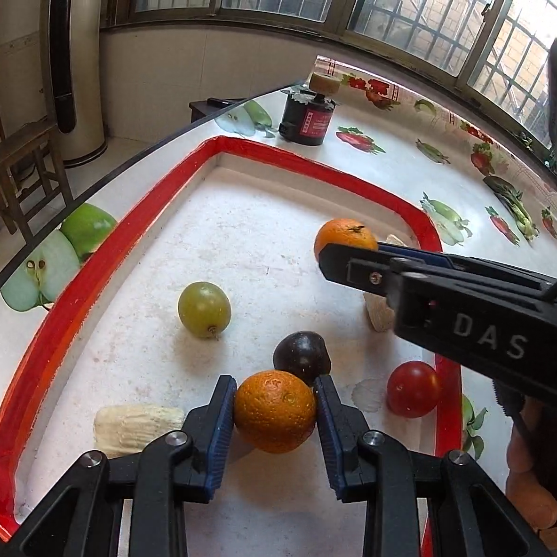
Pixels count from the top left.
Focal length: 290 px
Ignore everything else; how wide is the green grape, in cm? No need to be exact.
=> About 3 cm.
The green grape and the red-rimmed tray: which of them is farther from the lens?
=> The red-rimmed tray.
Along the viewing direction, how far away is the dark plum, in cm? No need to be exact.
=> About 13 cm.
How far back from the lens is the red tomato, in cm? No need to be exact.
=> About 13 cm.
